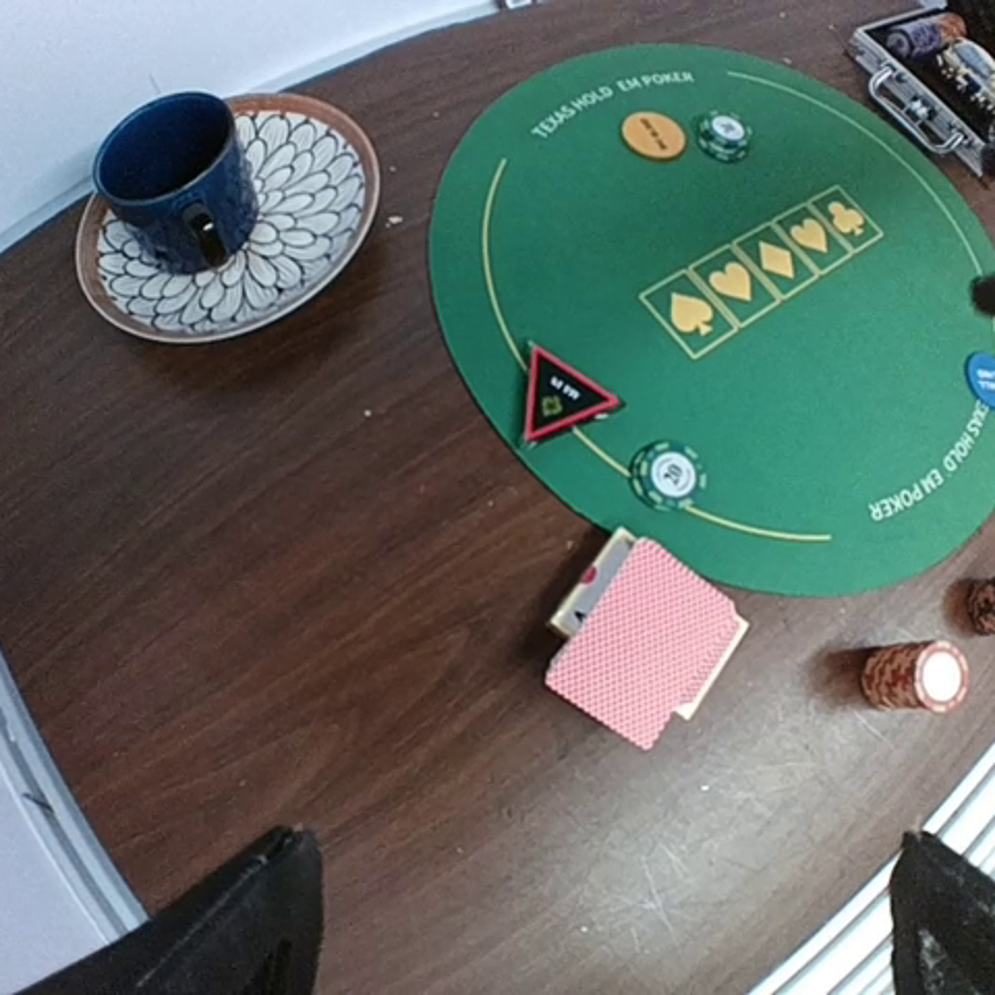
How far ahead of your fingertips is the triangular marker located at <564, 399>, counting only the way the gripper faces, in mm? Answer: 330 mm
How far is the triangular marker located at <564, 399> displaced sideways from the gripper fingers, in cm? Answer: Left by 2.2 cm
